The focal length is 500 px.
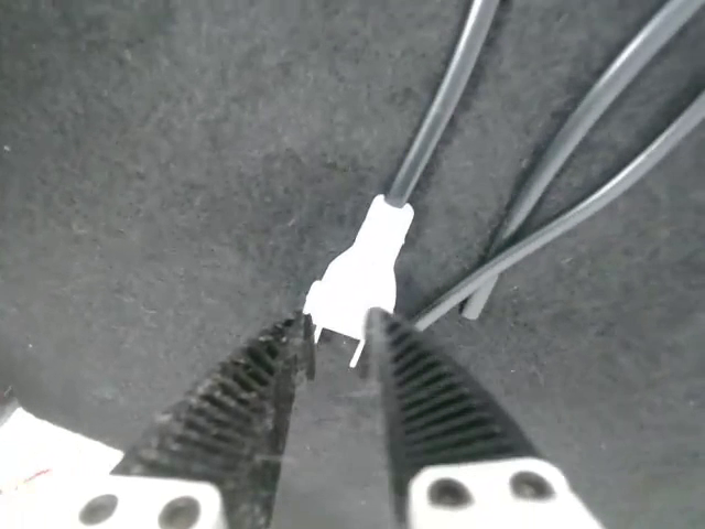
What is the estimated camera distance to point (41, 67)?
0.374 feet

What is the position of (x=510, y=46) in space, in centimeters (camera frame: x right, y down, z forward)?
(3.2, -4.0, 9.7)

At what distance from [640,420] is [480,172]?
3.85 inches

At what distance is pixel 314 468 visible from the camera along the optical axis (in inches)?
7.56

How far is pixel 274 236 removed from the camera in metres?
0.131

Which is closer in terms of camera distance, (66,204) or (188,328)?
(66,204)

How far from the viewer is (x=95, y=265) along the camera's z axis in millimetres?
147

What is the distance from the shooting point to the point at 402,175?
114 mm

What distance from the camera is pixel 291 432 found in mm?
180

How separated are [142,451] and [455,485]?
52 mm

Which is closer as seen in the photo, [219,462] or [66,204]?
[219,462]

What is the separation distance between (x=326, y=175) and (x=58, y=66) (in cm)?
6.5

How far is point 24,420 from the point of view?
0.657ft

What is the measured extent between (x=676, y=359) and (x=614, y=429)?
0.033 metres

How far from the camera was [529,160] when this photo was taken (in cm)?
11.0

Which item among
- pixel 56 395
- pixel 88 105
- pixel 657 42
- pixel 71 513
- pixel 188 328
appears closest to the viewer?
pixel 71 513

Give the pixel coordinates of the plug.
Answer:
(359,270)

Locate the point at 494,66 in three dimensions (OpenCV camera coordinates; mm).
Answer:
(29, -38, 99)
